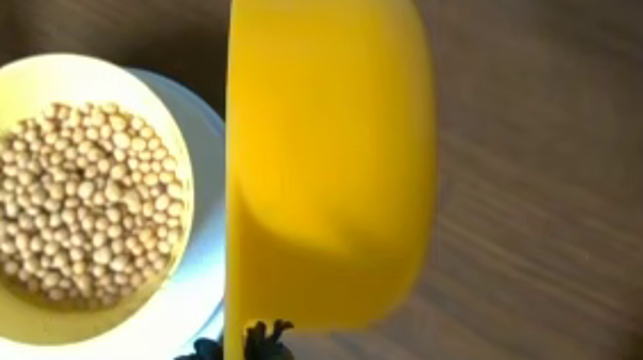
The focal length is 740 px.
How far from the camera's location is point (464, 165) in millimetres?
370

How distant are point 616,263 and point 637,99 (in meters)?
0.078

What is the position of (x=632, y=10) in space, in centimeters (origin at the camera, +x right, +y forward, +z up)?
(14.8, 37.7, 8.3)

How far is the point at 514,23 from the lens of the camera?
37.7cm

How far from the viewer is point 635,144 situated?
370 millimetres

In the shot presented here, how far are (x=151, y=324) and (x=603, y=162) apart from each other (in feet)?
0.733

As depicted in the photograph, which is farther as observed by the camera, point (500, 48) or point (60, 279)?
point (500, 48)

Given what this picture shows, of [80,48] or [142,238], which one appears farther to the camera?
[80,48]

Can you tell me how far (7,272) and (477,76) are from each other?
24.0 cm

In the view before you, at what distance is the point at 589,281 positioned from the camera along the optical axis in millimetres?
364

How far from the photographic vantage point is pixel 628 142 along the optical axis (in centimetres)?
37.0

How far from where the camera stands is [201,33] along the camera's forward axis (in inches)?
14.90

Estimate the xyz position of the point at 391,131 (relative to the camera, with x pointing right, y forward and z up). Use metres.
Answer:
(0.009, 0.100, 0.007)

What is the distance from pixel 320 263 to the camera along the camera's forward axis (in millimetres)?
97

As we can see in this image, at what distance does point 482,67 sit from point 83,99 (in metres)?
0.193

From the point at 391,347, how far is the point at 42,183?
179mm

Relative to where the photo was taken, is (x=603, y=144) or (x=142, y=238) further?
(x=603, y=144)

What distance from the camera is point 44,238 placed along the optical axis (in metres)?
0.314

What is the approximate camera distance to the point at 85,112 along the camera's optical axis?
1.074 ft

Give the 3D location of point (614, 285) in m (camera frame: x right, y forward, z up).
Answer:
(0.132, 0.364, -0.048)
